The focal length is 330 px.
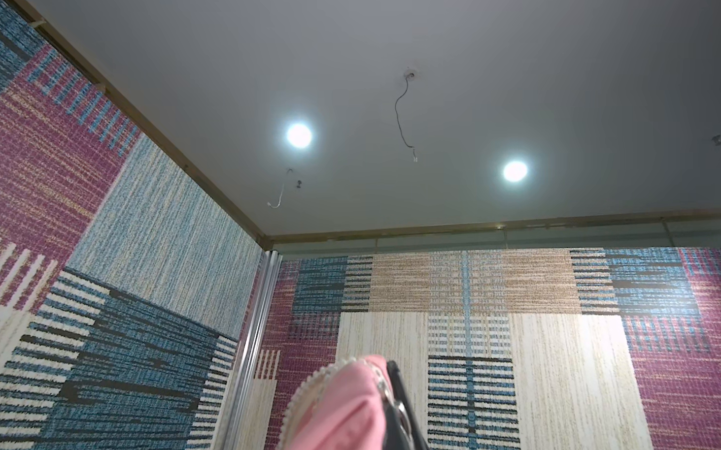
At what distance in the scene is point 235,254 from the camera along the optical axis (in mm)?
758

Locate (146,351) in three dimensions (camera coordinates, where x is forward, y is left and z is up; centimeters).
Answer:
(54.2, 33.9, -19.0)

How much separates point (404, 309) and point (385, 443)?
0.661m

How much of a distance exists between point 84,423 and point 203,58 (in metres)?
1.725

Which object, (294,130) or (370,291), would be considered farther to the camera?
(294,130)

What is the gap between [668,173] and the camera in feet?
6.328

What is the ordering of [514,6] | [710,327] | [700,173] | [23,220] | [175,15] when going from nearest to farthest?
[23,220] < [710,327] < [514,6] < [175,15] < [700,173]

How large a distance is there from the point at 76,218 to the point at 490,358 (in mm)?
690

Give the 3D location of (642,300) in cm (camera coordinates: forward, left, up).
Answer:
(59.6, -53.6, -13.4)

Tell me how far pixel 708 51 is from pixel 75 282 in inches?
86.87

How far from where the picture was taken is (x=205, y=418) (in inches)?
25.89

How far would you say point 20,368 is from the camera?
399mm

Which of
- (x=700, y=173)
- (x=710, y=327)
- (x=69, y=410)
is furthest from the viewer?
(x=700, y=173)

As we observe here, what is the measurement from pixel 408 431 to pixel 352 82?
1.821 meters

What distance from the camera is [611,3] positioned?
1269 mm

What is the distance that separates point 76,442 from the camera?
1.476 ft

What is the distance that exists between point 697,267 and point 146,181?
100.2 cm

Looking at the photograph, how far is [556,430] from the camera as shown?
0.541 metres

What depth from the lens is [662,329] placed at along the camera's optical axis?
1.860 ft

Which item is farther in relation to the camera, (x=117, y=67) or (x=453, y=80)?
(x=117, y=67)

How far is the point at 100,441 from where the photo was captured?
0.477 meters

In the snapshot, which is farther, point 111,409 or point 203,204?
point 203,204

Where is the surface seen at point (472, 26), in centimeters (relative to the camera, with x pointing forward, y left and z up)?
(142.6, -48.6, 80.2)
